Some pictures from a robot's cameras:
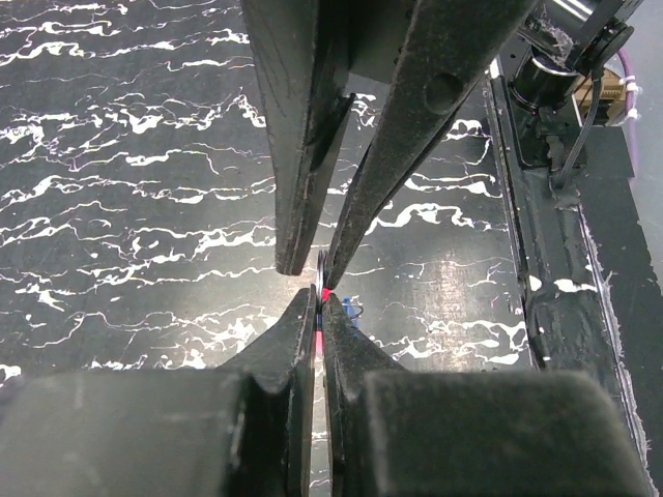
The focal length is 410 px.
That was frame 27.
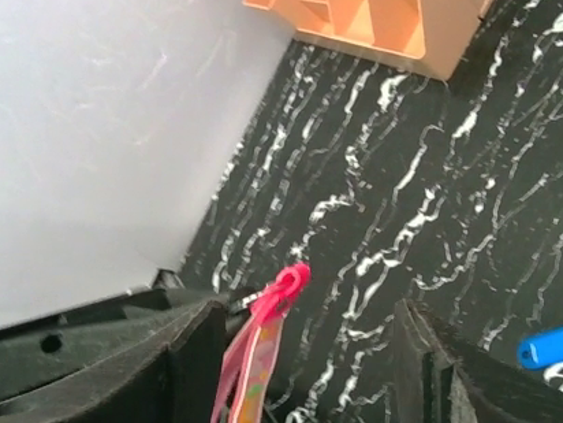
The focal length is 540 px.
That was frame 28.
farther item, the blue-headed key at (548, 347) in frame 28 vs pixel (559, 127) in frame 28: Pixel (559, 127) in frame 28
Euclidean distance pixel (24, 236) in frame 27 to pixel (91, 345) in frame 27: 16.2 cm
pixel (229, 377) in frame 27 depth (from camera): 3.4 cm
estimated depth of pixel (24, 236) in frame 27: 45.7 cm
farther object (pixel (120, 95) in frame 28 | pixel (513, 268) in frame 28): Pixel (120, 95) in frame 28
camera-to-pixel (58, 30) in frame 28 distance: 68.4 cm
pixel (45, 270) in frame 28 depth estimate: 77.8 cm
